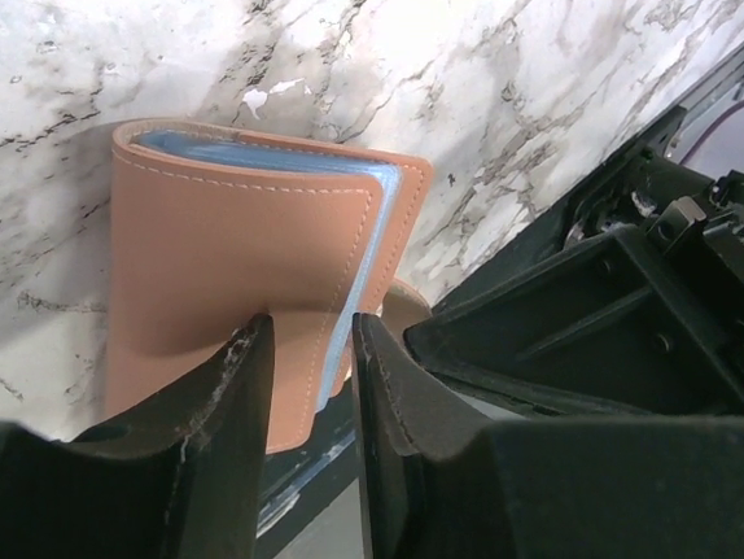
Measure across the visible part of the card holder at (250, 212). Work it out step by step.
True size ~ 7.4 cm
Edges: (112, 268), (375, 309)
Size in the image = sqrt((375 - 112)**2 + (309 - 268)**2) = 266 px
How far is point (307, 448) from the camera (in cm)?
30.4
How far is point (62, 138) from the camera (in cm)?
12.0
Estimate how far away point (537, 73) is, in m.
0.268
